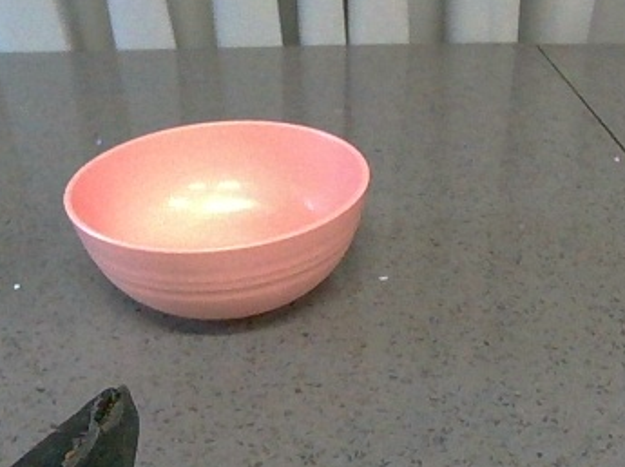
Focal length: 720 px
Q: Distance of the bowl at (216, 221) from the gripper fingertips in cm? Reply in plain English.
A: 29.1cm from the fingertips.
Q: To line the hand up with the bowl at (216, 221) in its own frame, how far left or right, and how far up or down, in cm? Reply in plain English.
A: It's 7.8cm left and 11.2cm down in the gripper's frame.
